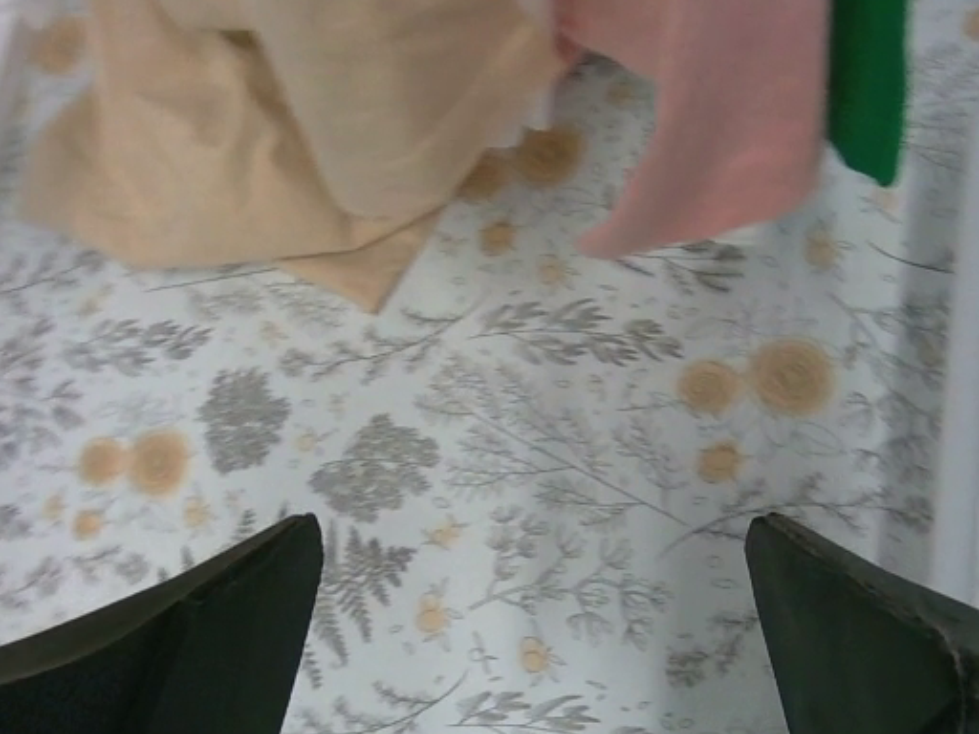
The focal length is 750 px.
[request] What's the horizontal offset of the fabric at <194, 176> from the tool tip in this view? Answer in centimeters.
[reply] 17.9 centimetres left, more or less.
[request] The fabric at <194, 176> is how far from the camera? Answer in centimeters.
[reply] Around 38.5 centimetres.
